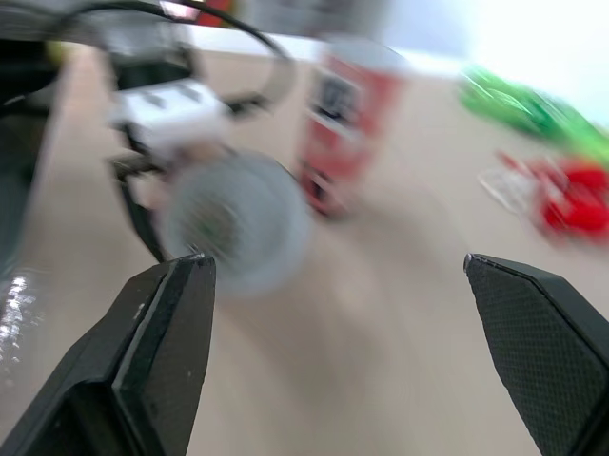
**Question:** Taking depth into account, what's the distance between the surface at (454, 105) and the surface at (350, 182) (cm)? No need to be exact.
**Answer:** Roughly 40cm.

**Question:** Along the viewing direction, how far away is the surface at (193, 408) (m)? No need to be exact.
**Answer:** Roughly 0.08m.

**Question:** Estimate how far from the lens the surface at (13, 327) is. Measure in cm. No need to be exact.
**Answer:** Roughly 23cm.

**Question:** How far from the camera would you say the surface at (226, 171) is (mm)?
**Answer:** Roughly 168mm.

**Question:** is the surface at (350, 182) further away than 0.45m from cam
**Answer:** No.

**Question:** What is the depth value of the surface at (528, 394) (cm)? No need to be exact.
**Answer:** Roughly 7cm.

